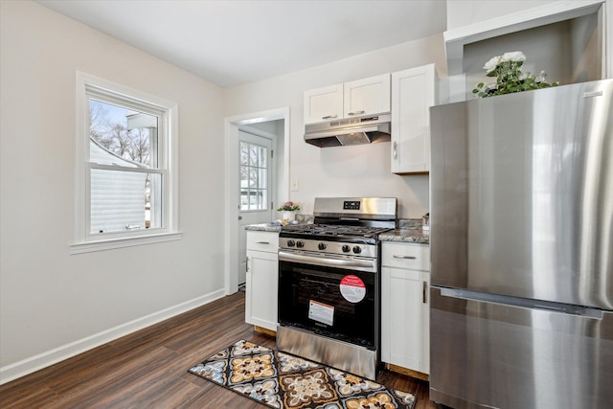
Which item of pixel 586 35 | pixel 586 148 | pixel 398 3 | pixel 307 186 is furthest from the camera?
pixel 307 186

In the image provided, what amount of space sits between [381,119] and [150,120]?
2.25 meters

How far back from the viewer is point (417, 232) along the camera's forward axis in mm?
2143

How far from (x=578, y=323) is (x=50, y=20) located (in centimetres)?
370

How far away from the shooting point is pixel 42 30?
2086 mm

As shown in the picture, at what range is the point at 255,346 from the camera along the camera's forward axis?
236cm

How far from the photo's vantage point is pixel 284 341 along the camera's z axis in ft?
7.47

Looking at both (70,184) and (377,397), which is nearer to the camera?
(377,397)

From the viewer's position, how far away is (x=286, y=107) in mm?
3168

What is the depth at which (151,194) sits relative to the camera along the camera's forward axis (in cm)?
294

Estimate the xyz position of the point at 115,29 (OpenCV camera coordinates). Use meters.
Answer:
(-1.56, -1.43, 2.38)

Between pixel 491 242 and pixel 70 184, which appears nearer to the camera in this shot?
pixel 491 242

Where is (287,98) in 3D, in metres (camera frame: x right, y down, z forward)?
(-0.20, -1.16, 3.18)

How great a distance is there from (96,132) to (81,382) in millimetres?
1888

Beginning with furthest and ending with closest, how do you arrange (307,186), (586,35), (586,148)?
1. (307,186)
2. (586,35)
3. (586,148)

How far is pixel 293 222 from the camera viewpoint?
295cm

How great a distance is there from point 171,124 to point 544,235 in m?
3.14

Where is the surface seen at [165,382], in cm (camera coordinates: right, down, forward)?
(-92, 116, 190)

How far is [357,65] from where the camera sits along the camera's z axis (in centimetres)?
280

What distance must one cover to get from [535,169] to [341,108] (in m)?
1.51

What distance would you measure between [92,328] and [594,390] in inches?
126

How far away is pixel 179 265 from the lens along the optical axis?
10.2 ft
